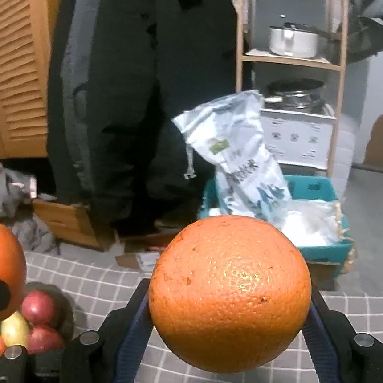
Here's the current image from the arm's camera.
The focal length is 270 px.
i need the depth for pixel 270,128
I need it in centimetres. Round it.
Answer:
73 centimetres
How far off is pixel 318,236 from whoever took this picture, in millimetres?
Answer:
564 millimetres
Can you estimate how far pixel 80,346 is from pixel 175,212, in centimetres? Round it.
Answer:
98 centimetres
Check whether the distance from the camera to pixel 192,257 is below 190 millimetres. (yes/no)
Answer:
yes
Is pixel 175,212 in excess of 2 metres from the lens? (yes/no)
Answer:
no
